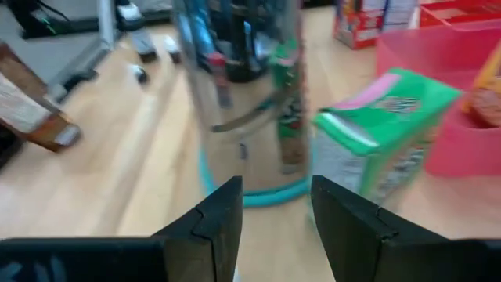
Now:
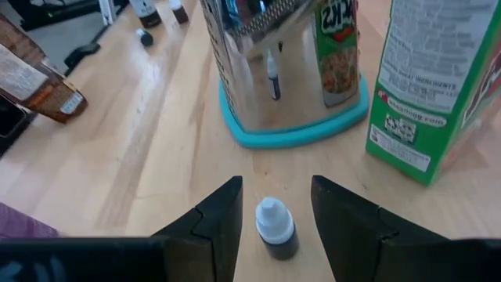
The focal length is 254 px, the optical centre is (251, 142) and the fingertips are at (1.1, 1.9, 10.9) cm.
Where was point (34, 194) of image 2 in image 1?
[25, 220]
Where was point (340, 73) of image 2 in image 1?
[295, 150]
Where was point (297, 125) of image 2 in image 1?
[257, 188]
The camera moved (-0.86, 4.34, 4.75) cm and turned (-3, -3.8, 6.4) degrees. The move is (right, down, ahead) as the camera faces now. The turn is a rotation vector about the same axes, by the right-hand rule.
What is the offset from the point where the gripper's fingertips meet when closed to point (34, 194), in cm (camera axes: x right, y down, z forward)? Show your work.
Same point in image 1: (25, 220)
Lens distortion: small
With the camera's turn undone = (25, 220) rotated by (3, 3.8, -6.4) degrees = (65, 224)
Disparity in x = 65 - 34 = 31 px
Pixels from centre = 65 - 251 = -186 px
Depth = (focal length · move right - pixels from centre · move ahead) / disparity = (254 · (-0.86) - (-186) · 4.75) / 31 = (-218.44 - (-883.5)) / 31 = 665.06 / 31 = 21.5 cm
Right of the camera ≈ -18.7 cm
Down from the camera ≈ 4.5 cm
Offset = (right, down, depth) - fingertips = (-18.7, 4.5, 21.5) - (1.1, 1.9, 10.9) = (-19.8, 2.6, 10.6) cm
Would closing now pinch that exact spot? no
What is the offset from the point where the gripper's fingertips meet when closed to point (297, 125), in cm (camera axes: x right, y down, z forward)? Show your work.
Same point in image 1: (257, 188)
Lens distortion: small
With the camera's turn undone = (257, 188) rotated by (3, 3.8, -6.4) degrees = (278, 173)
Disparity in y = 173 - 125 = 48 px
Pixels from centre = 173 - 142 = 31 px
Depth = (focal length · move down - pixels from centre · move ahead) / disparity = (254 · 4.34 - 31 · 4.75) / 48 = (1102.36 - 147.25) / 48 = 955.11 / 48 = 19.9 cm
Right of the camera = (x - centre x) · depth / focal length = (297 - 251) · 19.9 / 254 = 3.6 cm
Down from the camera = (y - centre y) · depth / focal length = (125 - 142) · 19.9 / 254 = -1.3 cm
Offset = (right, down, depth) - fingertips = (3.6, -1.3, 19.9) - (1.1, 1.9, 10.9) = (2.5, -3.2, 9.0) cm
Would closing now pinch that exact spot? no
